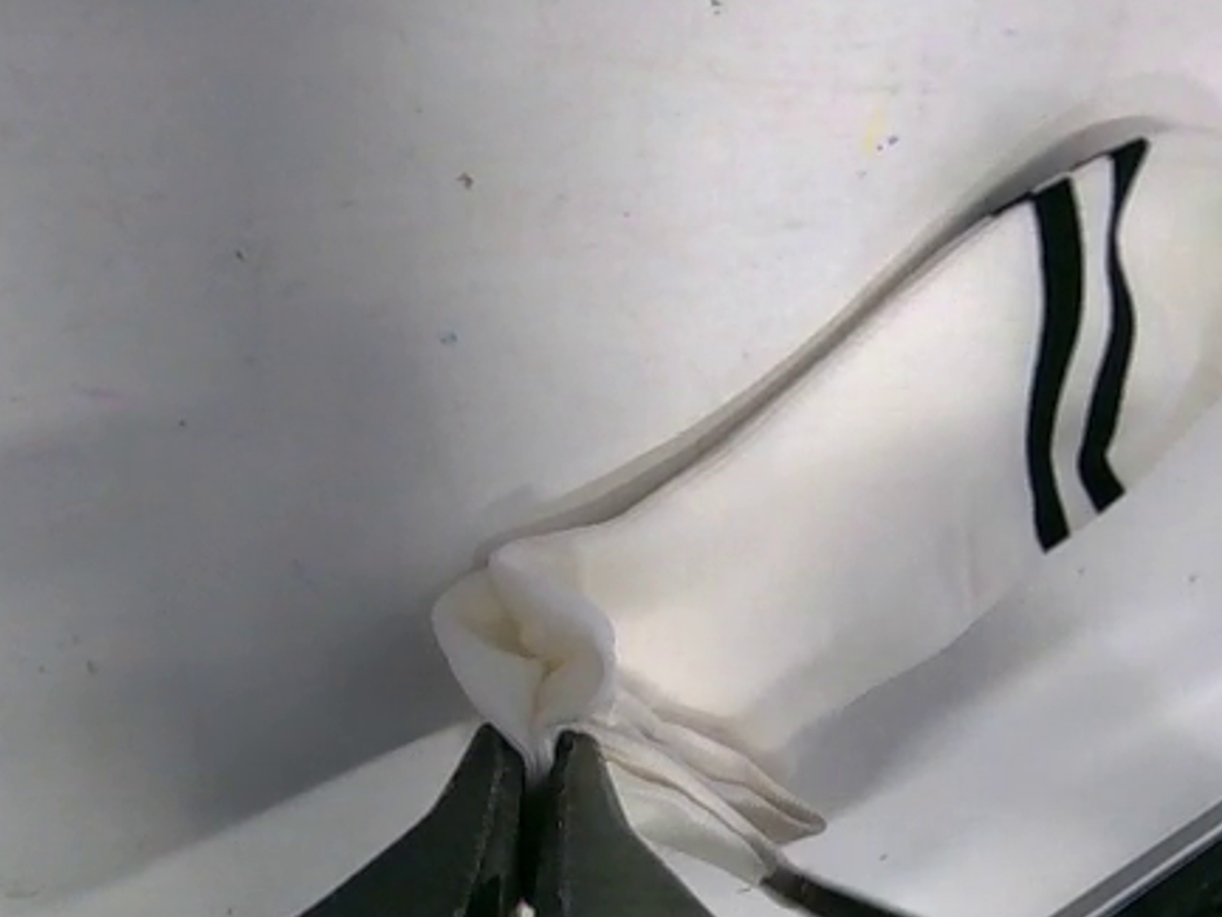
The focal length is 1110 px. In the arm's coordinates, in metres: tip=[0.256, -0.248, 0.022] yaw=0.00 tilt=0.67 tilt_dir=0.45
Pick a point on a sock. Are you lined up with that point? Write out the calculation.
Sock: at (994, 402)
Going straight down, the gripper lands at: (519, 725)
Error right in the picture ≈ 0.093 m
Error up in the picture ≈ 0.026 m
Picture right, in the arm's axes = (cos(yaw), sin(yaw)) = (cos(0.00), sin(0.00)) = (1.000, 0.000)
Picture up, in the arm's axes = (-sin(yaw), cos(yaw)) = (0.000, 1.000)
Move = error right × picture right + error up × picture up = 0.093 × (1.000, 0.000) + 0.026 × (0.000, 1.000) = (0.093, 0.026) m
Goal = tip + move = (0.256, -0.248) + (0.093, 0.026) = (0.349, -0.222) m
Distance to move = √(0.093² + 0.026²) = 0.097 m
Lined up (within 0.02 m)? 0.097 ≥ 0.02, so no
